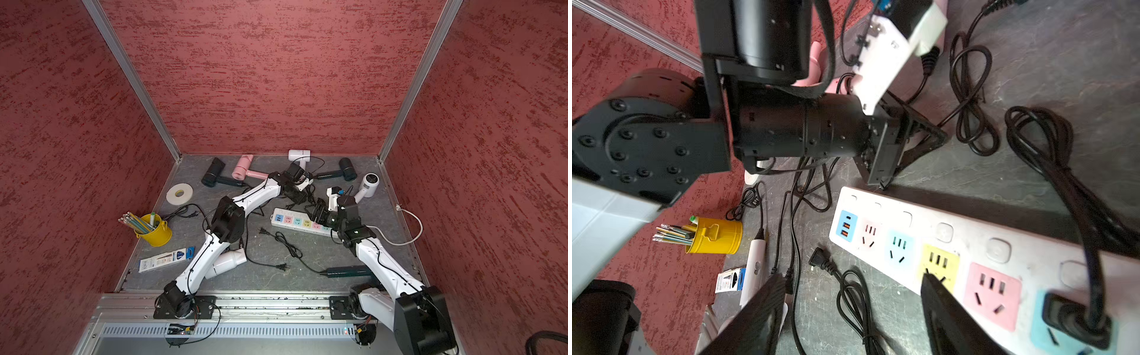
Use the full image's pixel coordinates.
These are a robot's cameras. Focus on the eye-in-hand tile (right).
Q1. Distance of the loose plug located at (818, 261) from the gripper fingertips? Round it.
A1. About 24 centimeters.

